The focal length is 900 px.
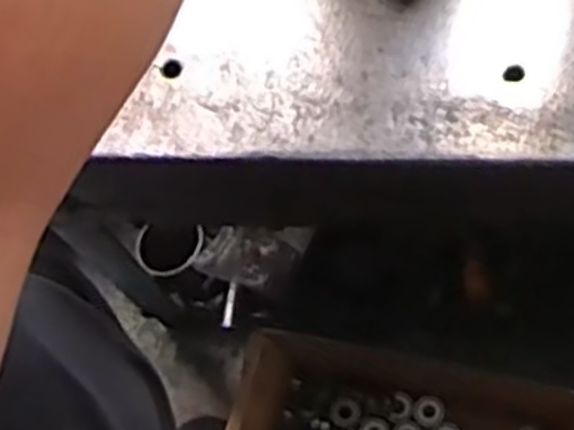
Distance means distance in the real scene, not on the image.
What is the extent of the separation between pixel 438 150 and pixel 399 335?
0.375m

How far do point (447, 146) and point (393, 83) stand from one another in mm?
55

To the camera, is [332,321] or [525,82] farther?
[332,321]

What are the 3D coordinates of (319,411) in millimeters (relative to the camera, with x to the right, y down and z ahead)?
(34, 193, 894)

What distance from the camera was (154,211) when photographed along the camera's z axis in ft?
2.250

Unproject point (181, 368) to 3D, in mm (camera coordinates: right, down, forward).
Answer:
(-105, 160, 975)

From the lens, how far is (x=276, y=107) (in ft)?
1.937

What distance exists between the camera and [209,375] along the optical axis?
976 mm

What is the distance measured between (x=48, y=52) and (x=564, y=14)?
0.430 m

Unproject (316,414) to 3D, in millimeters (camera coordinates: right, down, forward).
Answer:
(31, 195, 893)

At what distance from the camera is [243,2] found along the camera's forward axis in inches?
24.32

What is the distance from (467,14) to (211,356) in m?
0.515

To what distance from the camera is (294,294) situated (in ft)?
2.971

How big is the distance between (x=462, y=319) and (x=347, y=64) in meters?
0.384

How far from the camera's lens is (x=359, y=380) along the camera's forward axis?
2.981 ft

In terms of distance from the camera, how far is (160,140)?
23.23 inches

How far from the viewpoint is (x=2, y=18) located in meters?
0.246

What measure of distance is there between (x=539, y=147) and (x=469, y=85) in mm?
62

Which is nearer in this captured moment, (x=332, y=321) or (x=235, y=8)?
(x=235, y=8)

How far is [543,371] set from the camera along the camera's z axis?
2.871ft
